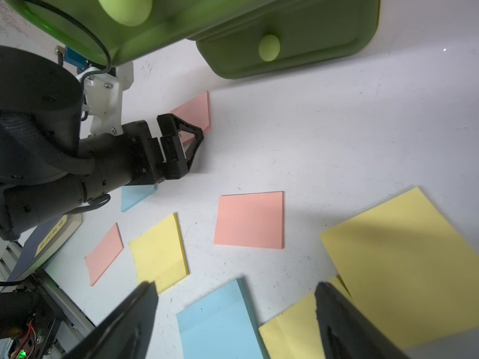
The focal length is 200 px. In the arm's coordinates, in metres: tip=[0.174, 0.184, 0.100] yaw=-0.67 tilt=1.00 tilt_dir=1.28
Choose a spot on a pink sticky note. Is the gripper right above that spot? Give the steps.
Pink sticky note: at (250, 214)
Spot straight below the gripper: (288, 287)
Offset right in the image ≈ -0.033 m
Offset up in the image ≈ 0.063 m
Image right, in the arm's axes = (cos(yaw), sin(yaw)) = (cos(-0.67), sin(-0.67)) = (0.784, -0.621)
Image up, in the arm's axes = (-sin(yaw), cos(yaw)) = (0.621, 0.784)
Move = offset right × image right + offset up × image up = -0.033 × (0.784, -0.621) + 0.063 × (0.621, 0.784) = (0.013, 0.070) m
New position = tip + move = (0.174, 0.184) + (0.013, 0.070) = (0.187, 0.254) m
Distance to move = √(0.013² + 0.070²) = 0.071 m
Lined up (within 0.02 m)? 0.071 ≥ 0.02, so no
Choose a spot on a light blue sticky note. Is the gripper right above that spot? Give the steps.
Light blue sticky note: at (218, 323)
Spot straight below the gripper: (288, 287)
Offset right in the image ≈ -0.065 m
Offset up in the image ≈ -0.030 m
Image right, in the arm's axes = (cos(yaw), sin(yaw)) = (cos(-0.67), sin(-0.67)) = (0.784, -0.621)
Image up, in the arm's axes = (-sin(yaw), cos(yaw)) = (0.621, 0.784)
Move = offset right × image right + offset up × image up = -0.065 × (0.784, -0.621) + (-0.030) × (0.621, 0.784) = (-0.070, 0.017) m
New position = tip + move = (0.174, 0.184) + (-0.070, 0.017) = (0.104, 0.201) m
Distance to move = √((-0.070)² + 0.017²) = 0.072 m
Lined up (within 0.02 m)? 0.072 ≥ 0.02, so no
